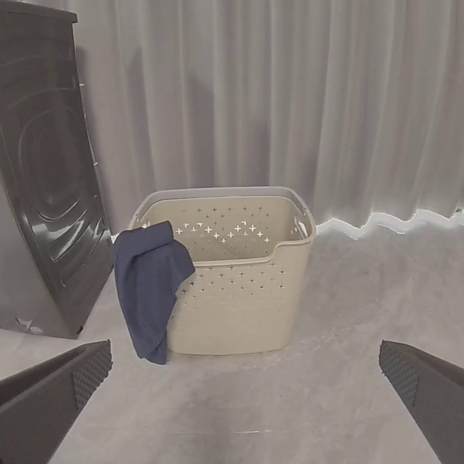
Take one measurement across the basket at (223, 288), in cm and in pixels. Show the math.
Physical size ≈ 42.3 cm
Endpoints: (222, 188), (225, 354)
Size in pixels = √((225 - 222)² + (354 - 188)²) = 166 px
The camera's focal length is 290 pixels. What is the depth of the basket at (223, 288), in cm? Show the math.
Distance = focal length × physical size / size in pixels = 290 × 42.3 / 166 = 73.9 cm
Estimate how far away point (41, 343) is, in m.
0.683
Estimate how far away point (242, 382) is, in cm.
61.7
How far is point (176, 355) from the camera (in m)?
0.688
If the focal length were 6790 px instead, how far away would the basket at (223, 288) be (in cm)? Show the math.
Distance = focal length × physical size / size in pixels = 6790 × 42.3 / 166 = 1730.2 cm
